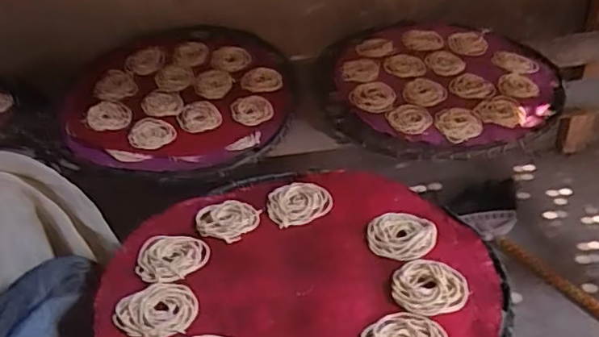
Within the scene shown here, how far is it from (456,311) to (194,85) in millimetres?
625

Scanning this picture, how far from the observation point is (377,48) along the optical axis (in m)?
1.057

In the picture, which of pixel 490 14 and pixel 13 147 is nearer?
pixel 13 147

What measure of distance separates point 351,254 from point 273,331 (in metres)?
0.126

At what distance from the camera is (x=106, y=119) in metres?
0.891

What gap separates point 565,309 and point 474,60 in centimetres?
47.7

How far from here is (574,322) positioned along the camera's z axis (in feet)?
3.304

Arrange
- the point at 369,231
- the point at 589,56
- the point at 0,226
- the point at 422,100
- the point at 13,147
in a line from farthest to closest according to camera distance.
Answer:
the point at 589,56 > the point at 422,100 > the point at 13,147 > the point at 0,226 > the point at 369,231

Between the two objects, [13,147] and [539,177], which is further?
[539,177]

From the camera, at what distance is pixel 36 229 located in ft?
2.428

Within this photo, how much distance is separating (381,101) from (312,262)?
1.410 feet

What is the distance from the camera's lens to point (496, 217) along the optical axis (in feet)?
4.141

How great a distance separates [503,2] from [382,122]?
595 mm

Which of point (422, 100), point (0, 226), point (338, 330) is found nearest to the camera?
point (338, 330)

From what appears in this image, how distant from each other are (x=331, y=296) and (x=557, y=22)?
1127 mm

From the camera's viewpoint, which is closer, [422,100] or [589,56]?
[422,100]

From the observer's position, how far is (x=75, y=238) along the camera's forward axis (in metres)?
0.772

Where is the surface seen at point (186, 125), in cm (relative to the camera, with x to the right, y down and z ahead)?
(-17.6, -6.7, 89.9)

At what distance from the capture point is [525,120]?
89.4cm

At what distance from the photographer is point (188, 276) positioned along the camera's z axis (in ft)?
1.806

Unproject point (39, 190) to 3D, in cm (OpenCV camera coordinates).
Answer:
(-34.3, 2.9, 76.5)

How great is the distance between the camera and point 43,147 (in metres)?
0.842

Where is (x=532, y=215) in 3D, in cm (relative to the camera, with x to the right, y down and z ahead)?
(51.2, 10.4, 127.4)
